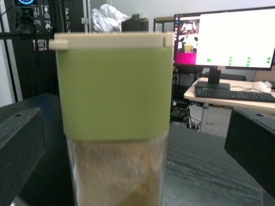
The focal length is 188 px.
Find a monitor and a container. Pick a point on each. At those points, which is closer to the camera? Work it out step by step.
Monitor: at (232, 39), depth ≈ 115.9 cm
Container: at (114, 106), depth ≈ 8.8 cm
Depths: 8.8 < 115.9
Closer: container
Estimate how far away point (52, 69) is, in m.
2.065
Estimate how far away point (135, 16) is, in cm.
257.8
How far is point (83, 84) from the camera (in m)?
0.085
